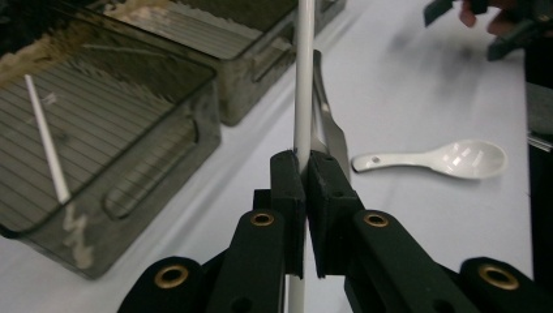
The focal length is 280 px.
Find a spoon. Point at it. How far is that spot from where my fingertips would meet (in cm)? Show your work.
Where the fingertips would meet: at (302, 172), depth ≈ 11.2 cm
Spoon: at (467, 159), depth ≈ 25.9 cm
Ahead = object depth − fingertip depth = 25.9 − 11.2 = 14.7 cm
Right of the fingertips ≈ 16.7 cm
Down from the fingertips ≈ -0.3 cm
Straight-line distance = √(ahead² + right² + down²) = √(14.7² + 16.7² + (-0.3)²) = 22.3 cm
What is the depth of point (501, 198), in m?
0.247
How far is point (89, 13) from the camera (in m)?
0.255
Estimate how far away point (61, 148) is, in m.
0.252
